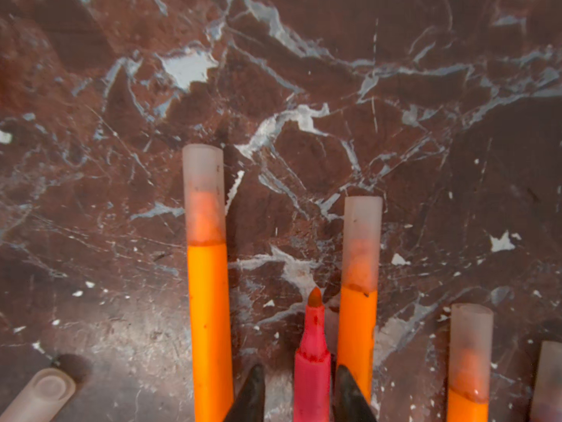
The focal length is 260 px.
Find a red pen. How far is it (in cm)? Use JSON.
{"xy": [311, 382], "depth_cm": 10.5}
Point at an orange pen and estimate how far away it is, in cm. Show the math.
Position in the image: (207, 264)
Endpoints: (189, 300), (228, 298)
Size in pixels = √((228 - 189)² + (300 - 298)²) = 39 px
True size ≈ 1.5 cm
Depth = focal length · true size / size in pixels = 260 · 1.5 / 39 = 10.0 cm
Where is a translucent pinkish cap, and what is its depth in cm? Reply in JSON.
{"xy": [470, 336], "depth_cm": 11.1}
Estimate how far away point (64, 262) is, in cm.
10.8
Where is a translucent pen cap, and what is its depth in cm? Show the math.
Position in the image: (202, 157)
Endpoints: (184, 195), (223, 194)
Size in pixels = √((223 - 184)² + (195 - 194)²) = 39 px
True size ≈ 1.4 cm
Depth = focal length · true size / size in pixels = 260 · 1.4 / 39 = 9.3 cm
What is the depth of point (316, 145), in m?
0.11
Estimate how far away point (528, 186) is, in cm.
12.1
